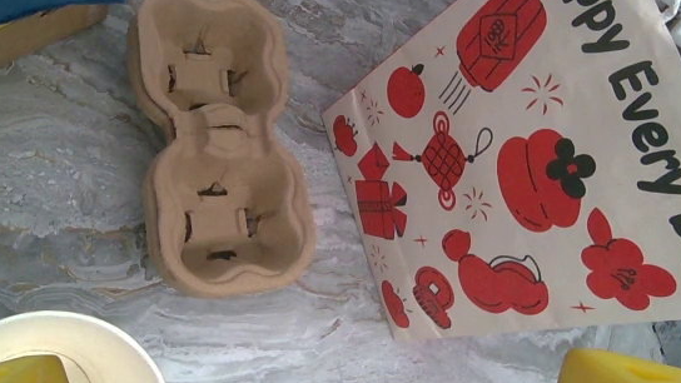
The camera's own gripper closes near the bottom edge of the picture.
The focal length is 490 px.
How far should the end effector advance along its axis to be level with the brown cup carrier @ column 230, row 232? (in meters) No need to be exact. Answer in JSON.
Answer: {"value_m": 0.24}
Left or right: where is the brown cup carrier @ column 230, row 232 relative to the jaws? Answer in JSON.
Answer: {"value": "left"}
